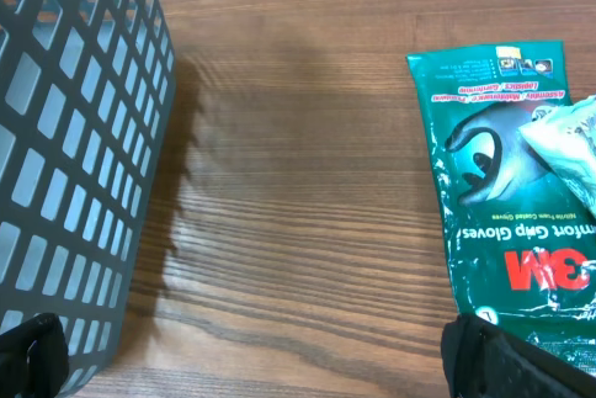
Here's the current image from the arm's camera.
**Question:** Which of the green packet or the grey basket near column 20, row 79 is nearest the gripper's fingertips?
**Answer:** the grey basket

